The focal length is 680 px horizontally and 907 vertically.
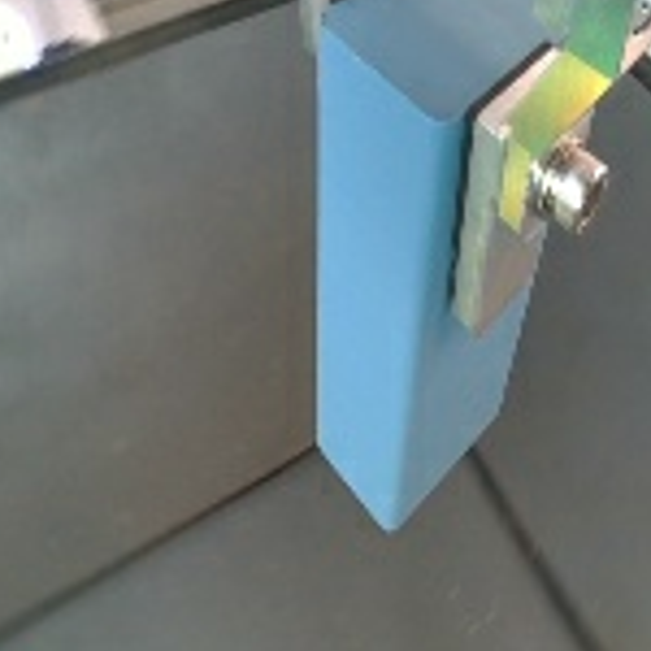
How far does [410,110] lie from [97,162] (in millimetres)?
327

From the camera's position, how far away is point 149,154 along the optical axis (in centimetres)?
41.3

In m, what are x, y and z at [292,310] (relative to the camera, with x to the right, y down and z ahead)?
(-0.020, -0.007, 0.444)

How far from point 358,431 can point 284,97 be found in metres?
0.290

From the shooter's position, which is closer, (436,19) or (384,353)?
(436,19)

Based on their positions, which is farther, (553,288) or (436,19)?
(553,288)

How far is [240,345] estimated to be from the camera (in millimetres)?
435

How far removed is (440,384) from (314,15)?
68 mm

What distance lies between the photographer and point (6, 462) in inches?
15.64

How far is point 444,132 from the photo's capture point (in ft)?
0.367

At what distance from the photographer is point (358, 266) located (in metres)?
0.145

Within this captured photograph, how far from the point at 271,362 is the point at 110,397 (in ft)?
0.322

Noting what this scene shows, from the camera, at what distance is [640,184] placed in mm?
399

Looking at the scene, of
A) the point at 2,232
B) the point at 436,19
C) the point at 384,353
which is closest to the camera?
the point at 436,19

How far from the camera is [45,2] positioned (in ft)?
2.385

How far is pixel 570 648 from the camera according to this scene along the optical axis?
0.385 metres

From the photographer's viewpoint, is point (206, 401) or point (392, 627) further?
point (206, 401)

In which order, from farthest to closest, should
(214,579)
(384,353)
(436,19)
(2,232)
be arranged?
(214,579) → (2,232) → (384,353) → (436,19)

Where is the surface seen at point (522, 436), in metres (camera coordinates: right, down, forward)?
(0.126, 0.053, 0.423)

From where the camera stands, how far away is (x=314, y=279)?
1.469 feet

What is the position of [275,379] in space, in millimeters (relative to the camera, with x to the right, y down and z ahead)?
(-31, 27, 443)

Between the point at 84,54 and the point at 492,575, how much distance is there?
1.114 ft
